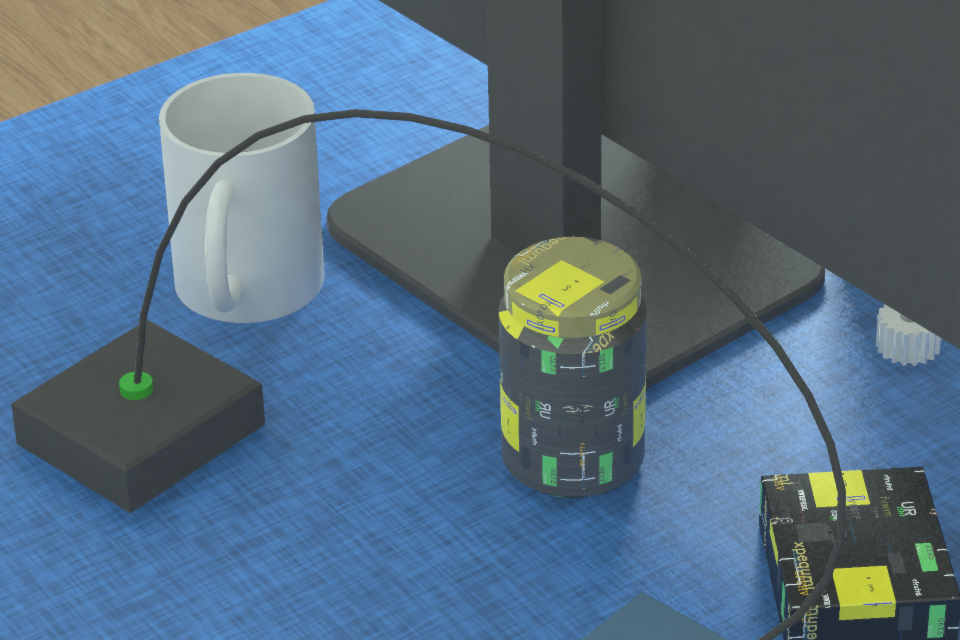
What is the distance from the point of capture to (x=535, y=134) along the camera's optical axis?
152.6 cm

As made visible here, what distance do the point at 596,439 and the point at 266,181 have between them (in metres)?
0.217

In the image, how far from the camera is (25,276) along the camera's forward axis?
1.591 metres

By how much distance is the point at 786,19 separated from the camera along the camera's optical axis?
1.386 meters

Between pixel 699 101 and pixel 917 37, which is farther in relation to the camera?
pixel 699 101

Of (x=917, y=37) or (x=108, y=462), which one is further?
(x=108, y=462)

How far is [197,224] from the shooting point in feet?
5.013

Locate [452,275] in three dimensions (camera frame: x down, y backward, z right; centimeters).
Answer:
(-2.2, -156.8, -1.4)

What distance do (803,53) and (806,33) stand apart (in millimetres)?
11

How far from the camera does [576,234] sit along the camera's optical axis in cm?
154.9

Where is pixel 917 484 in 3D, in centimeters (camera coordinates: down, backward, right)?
(7.3, -139.7, 19.4)

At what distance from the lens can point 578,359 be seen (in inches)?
54.60

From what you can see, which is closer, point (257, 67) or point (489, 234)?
point (489, 234)

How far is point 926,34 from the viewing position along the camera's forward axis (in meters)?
1.318

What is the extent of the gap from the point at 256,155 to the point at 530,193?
0.465 feet

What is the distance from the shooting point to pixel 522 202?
155.9 cm

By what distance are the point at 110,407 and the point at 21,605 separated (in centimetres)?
11.3
